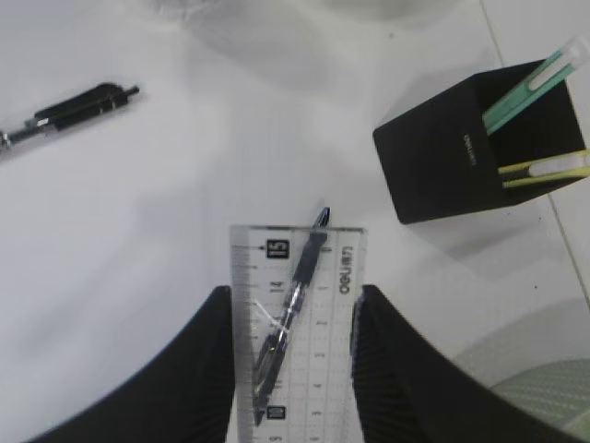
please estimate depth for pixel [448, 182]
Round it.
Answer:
28 centimetres
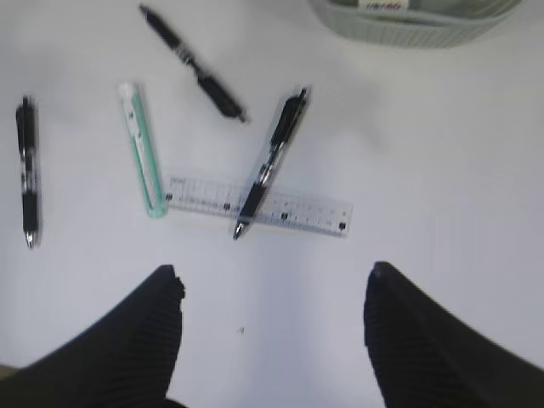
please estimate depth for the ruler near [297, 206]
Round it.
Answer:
36 centimetres
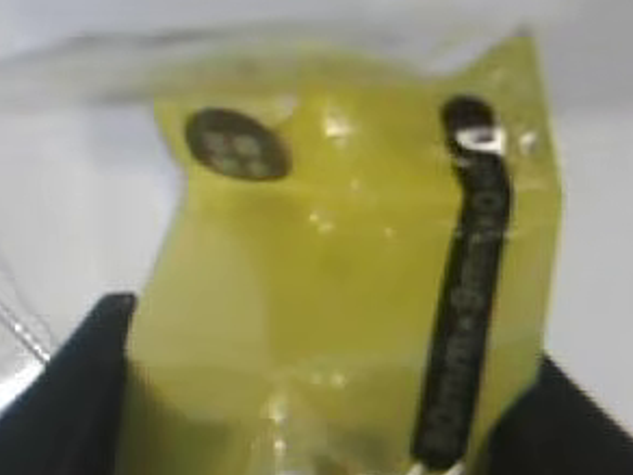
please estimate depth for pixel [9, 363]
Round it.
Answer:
16 centimetres
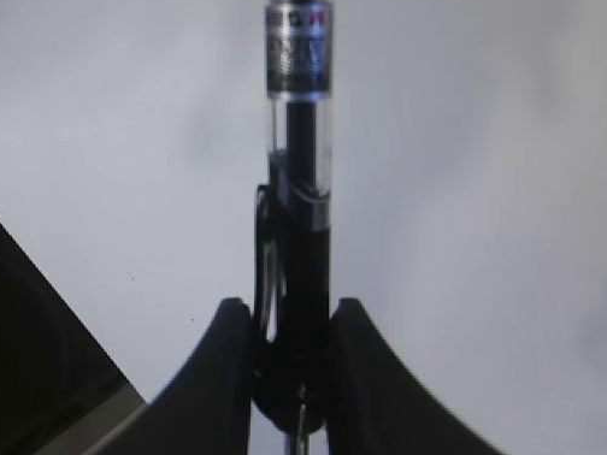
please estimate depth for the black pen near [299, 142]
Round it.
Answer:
10 centimetres
